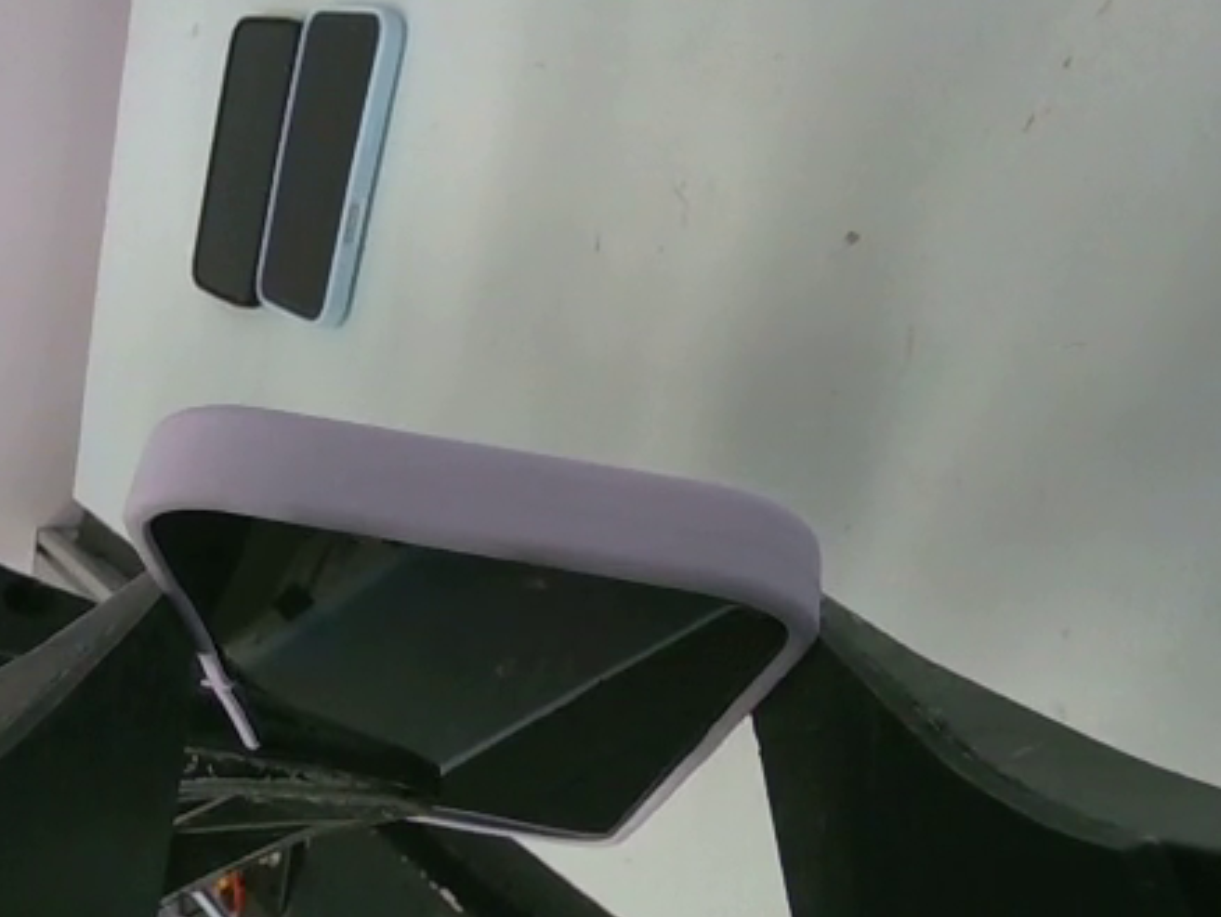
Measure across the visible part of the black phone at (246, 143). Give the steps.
Actual size ~ 15.1 cm
Edge pixels: (221, 300), (266, 19)
Size in the image = sqrt((266 - 221)**2 + (300 - 19)**2) = 285 px
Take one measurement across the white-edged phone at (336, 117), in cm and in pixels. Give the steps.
Actual size ~ 14.9 cm
Edge pixels: (295, 315), (360, 7)
Size in the image = sqrt((360 - 295)**2 + (315 - 7)**2) = 315 px
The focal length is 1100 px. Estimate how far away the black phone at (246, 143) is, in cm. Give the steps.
Distance = focal length * actual size / size in the image = 1100 * 15.1 / 285 = 58.3 cm
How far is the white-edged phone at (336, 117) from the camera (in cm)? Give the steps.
Distance = focal length * actual size / size in the image = 1100 * 14.9 / 315 = 52.0 cm
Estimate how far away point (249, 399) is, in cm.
60.0
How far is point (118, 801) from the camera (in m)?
0.108
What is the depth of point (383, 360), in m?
0.506
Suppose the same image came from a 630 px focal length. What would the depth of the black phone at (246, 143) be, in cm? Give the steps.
Distance = focal length * actual size / size in the image = 630 * 15.1 / 285 = 33.4 cm
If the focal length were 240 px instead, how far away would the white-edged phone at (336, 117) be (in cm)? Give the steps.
Distance = focal length * actual size / size in the image = 240 * 14.9 / 315 = 11.4 cm
